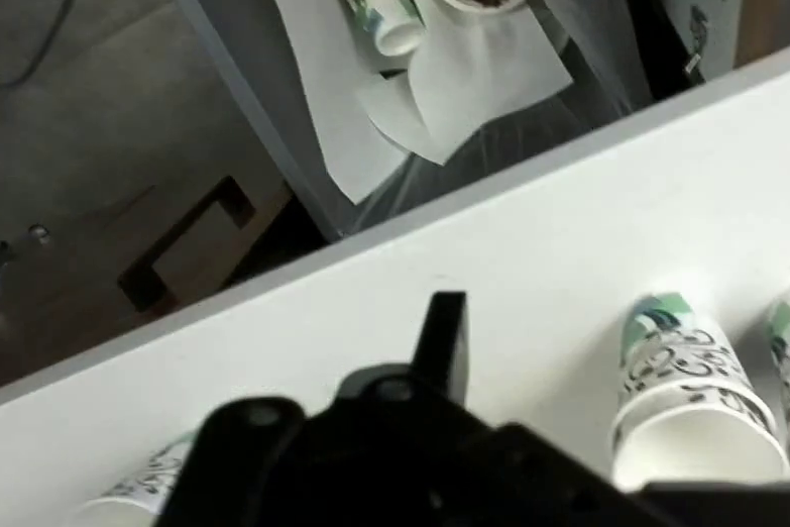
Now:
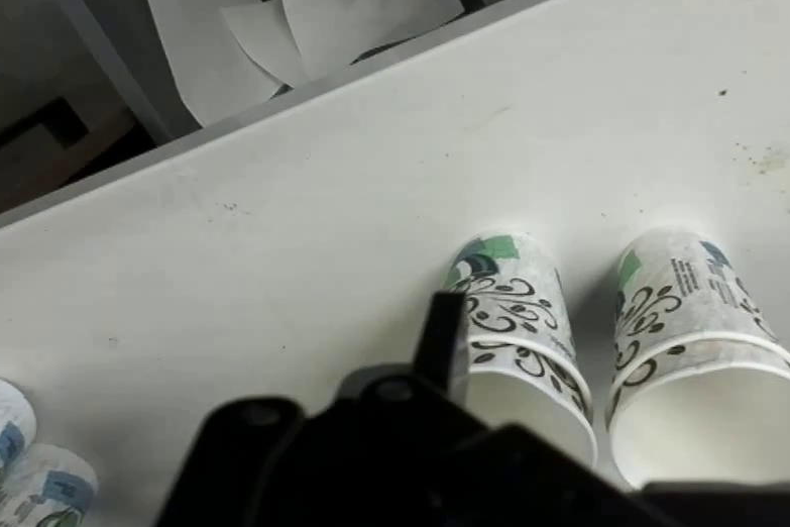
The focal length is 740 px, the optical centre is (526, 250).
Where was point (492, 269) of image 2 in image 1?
[674, 322]
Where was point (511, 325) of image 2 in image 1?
[708, 370]
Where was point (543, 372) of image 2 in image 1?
[741, 407]
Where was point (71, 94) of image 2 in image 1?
[191, 162]
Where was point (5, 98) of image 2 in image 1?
[133, 168]
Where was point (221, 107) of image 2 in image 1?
[364, 177]
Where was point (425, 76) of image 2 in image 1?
[611, 165]
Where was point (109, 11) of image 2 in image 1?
[273, 101]
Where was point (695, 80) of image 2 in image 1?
out of view
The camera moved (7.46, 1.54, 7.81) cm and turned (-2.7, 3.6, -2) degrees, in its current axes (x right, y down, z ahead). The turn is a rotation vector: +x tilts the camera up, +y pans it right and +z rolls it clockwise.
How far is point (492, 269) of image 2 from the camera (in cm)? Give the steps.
Match in image 1: (674, 322)
Lens distortion: small
With the camera's turn undone = (674, 322) rotated by (2.7, -3.6, 2) degrees = (624, 291)
Disparity in x = 624 − 492 = 132 px
Pixels from centre = 624 − 526 = 98 px
Depth = (focal length × move right − pixels from centre × move ahead) / disparity = (740 × 7.46 − 98 × 7.81) / 132 = (5520.4 − 765.38) / 132 = 4755.02 / 132 = 36.0 cm
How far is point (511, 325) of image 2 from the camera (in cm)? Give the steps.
Match in image 1: (708, 370)
Lens distortion: small
With the camera's turn undone = (708, 370) rotated by (2.7, -3.6, 2) degrees = (655, 338)
Disparity in x = 655 − 511 = 144 px
Pixels from centre = 655 − 526 = 129 px
Depth = (focal length × move right − pixels from centre × move ahead) / disparity = (740 × 7.46 − 129 × 7.81) / 144 = (5520.4 − 1007.49) / 144 = 4512.91 / 144 = 31.3 cm
